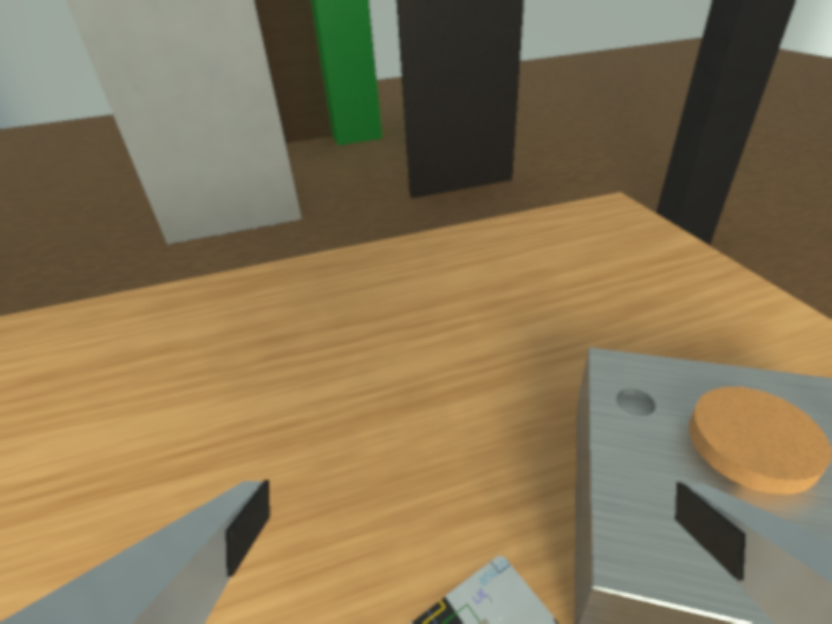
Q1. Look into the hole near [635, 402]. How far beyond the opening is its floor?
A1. about 0.5 centimetres

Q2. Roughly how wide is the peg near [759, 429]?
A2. about 5.1 centimetres

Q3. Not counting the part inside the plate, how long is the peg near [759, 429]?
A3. about 1.0 centimetres

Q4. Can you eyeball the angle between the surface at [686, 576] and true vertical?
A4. about 90 deg

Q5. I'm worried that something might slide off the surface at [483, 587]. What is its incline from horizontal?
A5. about 0 deg

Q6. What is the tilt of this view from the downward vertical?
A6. about 53 deg

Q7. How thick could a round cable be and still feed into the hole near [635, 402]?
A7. about 1.8 centimetres

